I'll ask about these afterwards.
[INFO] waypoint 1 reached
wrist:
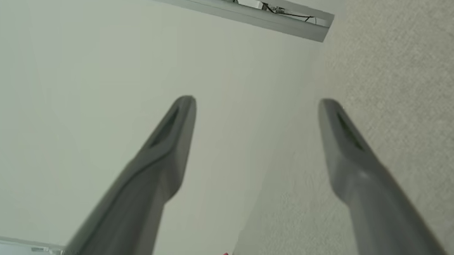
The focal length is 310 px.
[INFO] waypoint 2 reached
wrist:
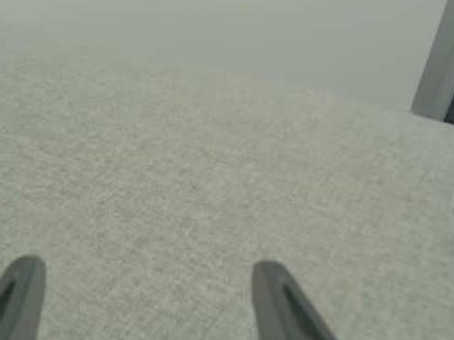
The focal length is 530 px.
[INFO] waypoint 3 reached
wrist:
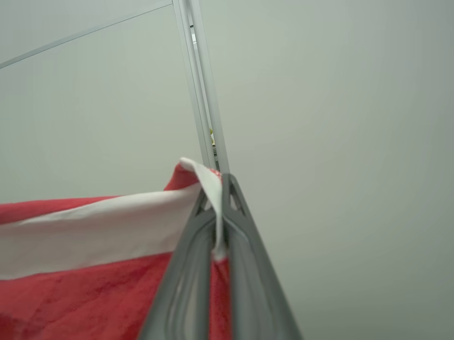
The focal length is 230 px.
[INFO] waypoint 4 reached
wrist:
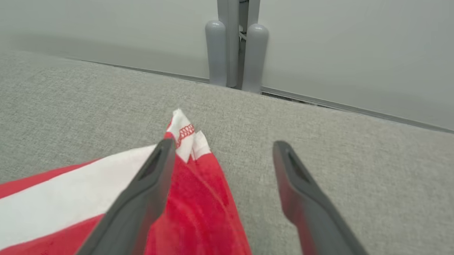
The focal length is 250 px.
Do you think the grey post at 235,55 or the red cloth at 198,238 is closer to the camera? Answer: The red cloth is closer.
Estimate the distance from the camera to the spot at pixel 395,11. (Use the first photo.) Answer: Depth: 22.0 cm.
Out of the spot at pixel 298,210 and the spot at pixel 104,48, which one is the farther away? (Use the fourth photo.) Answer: The spot at pixel 104,48 is further.
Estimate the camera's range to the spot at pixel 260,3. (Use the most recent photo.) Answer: 41.1 cm, roughly.
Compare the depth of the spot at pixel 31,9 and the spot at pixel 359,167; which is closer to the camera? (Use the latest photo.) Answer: Should be the spot at pixel 359,167.
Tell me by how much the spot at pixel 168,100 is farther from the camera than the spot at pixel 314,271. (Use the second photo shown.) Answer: Looks like 10.6 cm.
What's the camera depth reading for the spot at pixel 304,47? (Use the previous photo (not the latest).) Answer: Its depth is about 64.9 cm.
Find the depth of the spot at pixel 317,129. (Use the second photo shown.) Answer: The spot at pixel 317,129 sits about 25.4 cm away.
